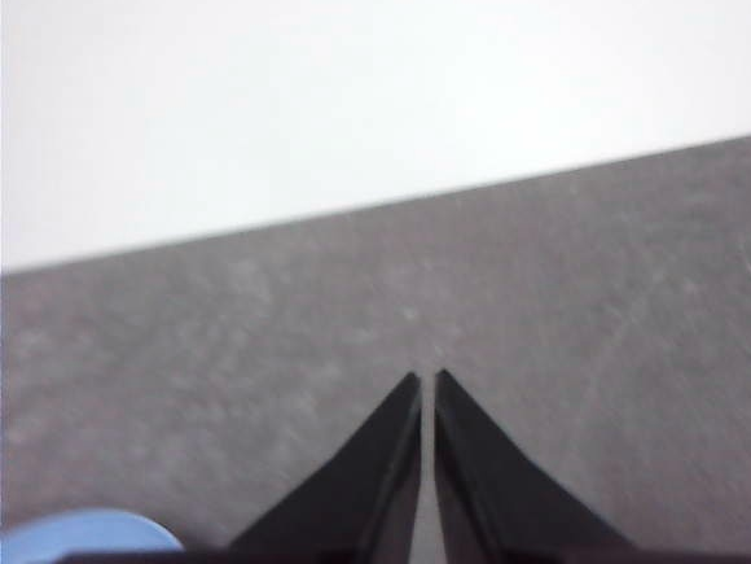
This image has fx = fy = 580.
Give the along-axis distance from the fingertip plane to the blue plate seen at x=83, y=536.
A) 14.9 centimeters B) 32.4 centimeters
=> A) 14.9 centimeters
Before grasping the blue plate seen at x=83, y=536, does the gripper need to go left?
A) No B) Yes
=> B) Yes
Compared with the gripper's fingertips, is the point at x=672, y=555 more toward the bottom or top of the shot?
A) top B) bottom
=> B) bottom
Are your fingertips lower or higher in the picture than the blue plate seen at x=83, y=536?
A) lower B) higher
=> B) higher
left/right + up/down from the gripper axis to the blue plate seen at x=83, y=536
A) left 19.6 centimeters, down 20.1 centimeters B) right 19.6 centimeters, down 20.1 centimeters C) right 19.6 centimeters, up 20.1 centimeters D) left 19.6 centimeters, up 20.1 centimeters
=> A) left 19.6 centimeters, down 20.1 centimeters
